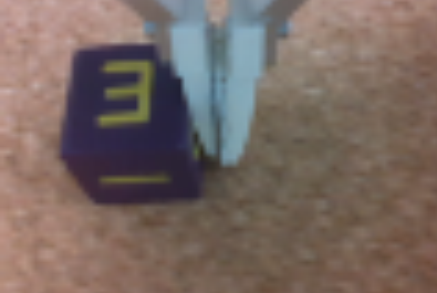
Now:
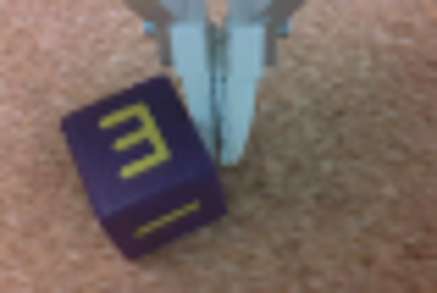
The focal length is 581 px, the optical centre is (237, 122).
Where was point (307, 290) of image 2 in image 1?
[36, 261]
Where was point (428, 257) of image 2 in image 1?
[160, 225]
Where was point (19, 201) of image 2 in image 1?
out of view
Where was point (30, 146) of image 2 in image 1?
out of view
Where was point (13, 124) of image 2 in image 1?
out of view
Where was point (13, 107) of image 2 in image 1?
out of view
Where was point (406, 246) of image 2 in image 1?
[142, 215]
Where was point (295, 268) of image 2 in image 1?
[31, 240]
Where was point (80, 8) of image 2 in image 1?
out of view
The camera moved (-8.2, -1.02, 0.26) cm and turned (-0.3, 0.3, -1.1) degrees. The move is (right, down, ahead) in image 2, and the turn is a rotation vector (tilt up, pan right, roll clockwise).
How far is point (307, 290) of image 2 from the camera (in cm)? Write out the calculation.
Same point in image 1: (36, 261)
Lens distortion: small
Without the rotation = (36, 261) rotated by (0.3, -0.3, 1.1) degrees = (30, 254)
Disparity in x = 30 − 307 = -277 px
Pixels from centre = 30 − 237 = -207 px
Depth = (focal length × move right − pixels from centre × move ahead) / disparity = (581 × (-8.2) − (-207) × 0.26) / (-277) = (-4764.2 − (-53.82)) / (-277) = -4710.38 / (-277) = 17.0 cm
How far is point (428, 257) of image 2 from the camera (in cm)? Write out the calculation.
Same point in image 1: (160, 225)
Lens distortion: small
Without the rotation = (160, 225) rotated by (0.3, -0.3, 1.1) degrees = (155, 220)
Disparity in x = 155 − 428 = -273 px
Pixels from centre = 155 − 237 = -82 px
Depth = (focal length × move right − pixels from centre × move ahead) / disparity = (581 × (-8.2) − (-82) × 0.26) / (-273) = (-4764.2 − (-21.32)) / (-273) = -4742.88 / (-273) = 17.4 cm
